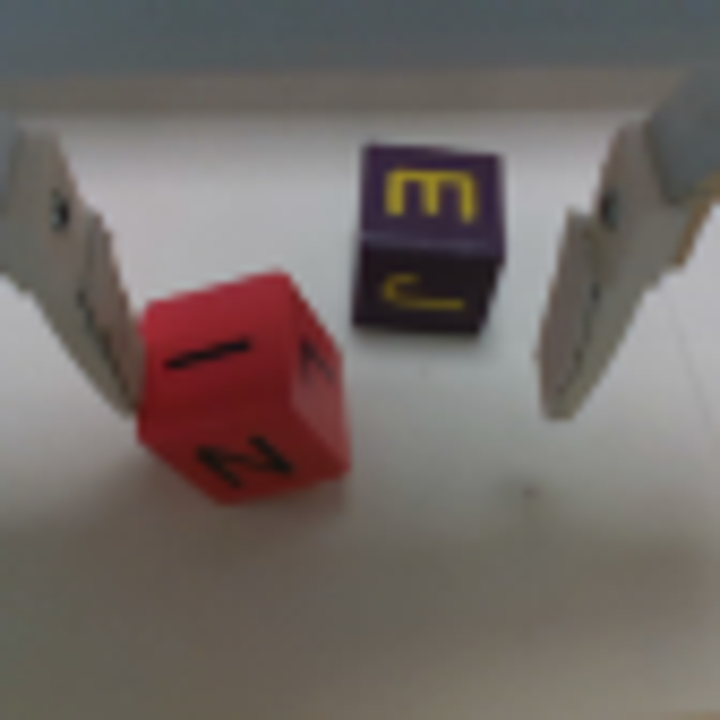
(1) Is it the case that the spot at (501, 124) is closer to the camera than the spot at (527, 475)?
Solution: No.
(2) need distance the spot at (98, 201) to the spot at (672, 672)
(Unit: millimeters) A rough figure will do.
Solution: 182
(3) From this vantage point, how far off is the spot at (458, 467)? (Unit: millimeters) A rough figure will do.
Solution: 210
(4) how far away is the spot at (672, 672) from the camera in this shot
(Unit: millimeters) A rough figure will do.
Solution: 189
(5) What's the distance to the spot at (355, 647) from the camera position? (Unit: millimeters) A rough figure will do.
Solution: 187
(6) Estimate how far from the lens the spot at (587, 561) is. (Unit: millimeters) A rough figure will do.
Solution: 200
(7) Estimate the camera's range to the spot at (98, 201). (Unit: millimeters) A rough figure will do.
Solution: 244
